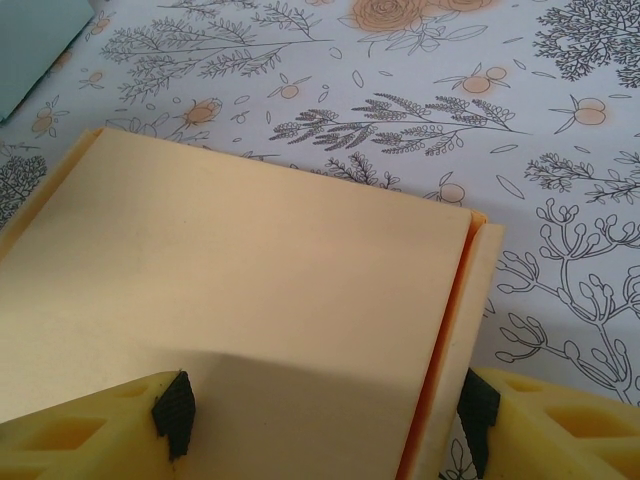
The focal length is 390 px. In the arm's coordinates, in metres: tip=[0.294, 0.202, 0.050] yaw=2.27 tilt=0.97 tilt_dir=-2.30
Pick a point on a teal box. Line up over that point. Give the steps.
Teal box: pixel (38, 29)
Spot straight below the gripper: (327, 388)
Error right in the image ≈ -0.179 m
Error up in the image ≈ 0.219 m
Image right, in the arm's axes = (cos(yaw), sin(yaw)) = (cos(2.27), sin(2.27)) = (-0.644, 0.765)
Image up, in the arm's axes = (-sin(yaw), cos(yaw)) = (-0.765, -0.644)
Move = error right × image right + error up × image up = -0.179 × (-0.644, 0.765) + 0.219 × (-0.765, -0.644) = (-0.052, -0.278) m
Target = tip + move = (0.294, 0.202) + (-0.052, -0.278) = (0.242, -0.076) m
Length of the move = √((-0.052)² + (-0.278)²) = 0.283 m
Lined up to begin with (within 0.02 m)? 0.283 ≥ 0.02, so no
